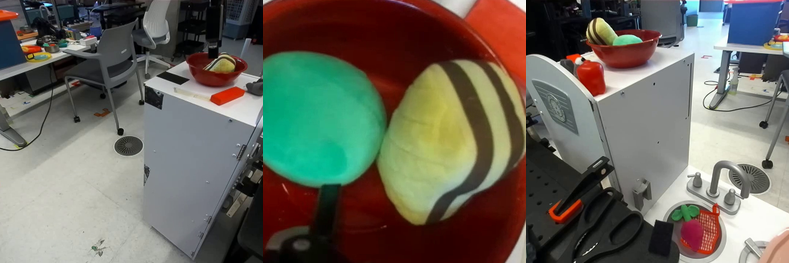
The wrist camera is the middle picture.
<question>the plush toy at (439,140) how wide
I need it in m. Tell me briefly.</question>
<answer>Just about 0.051 m.</answer>
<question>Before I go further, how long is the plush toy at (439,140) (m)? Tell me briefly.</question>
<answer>0.071 m end to end.</answer>
